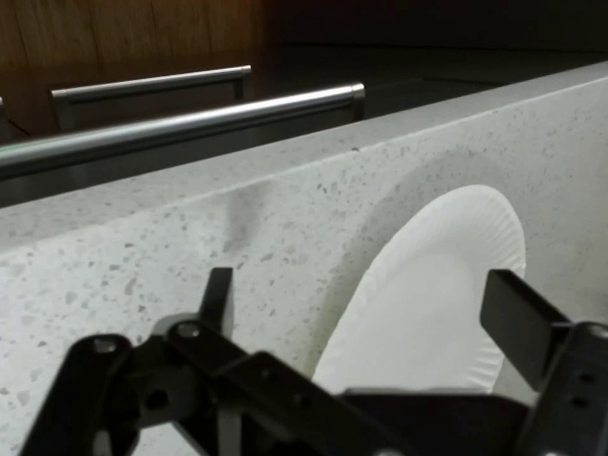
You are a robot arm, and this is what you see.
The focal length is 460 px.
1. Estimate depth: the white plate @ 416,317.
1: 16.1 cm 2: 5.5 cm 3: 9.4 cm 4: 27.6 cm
4
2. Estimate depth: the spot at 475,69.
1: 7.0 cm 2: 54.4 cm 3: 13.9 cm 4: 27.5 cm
2
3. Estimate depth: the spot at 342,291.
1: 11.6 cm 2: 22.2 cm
2
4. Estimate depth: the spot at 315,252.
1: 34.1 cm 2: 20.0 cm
2
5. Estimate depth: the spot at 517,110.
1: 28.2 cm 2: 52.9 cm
1
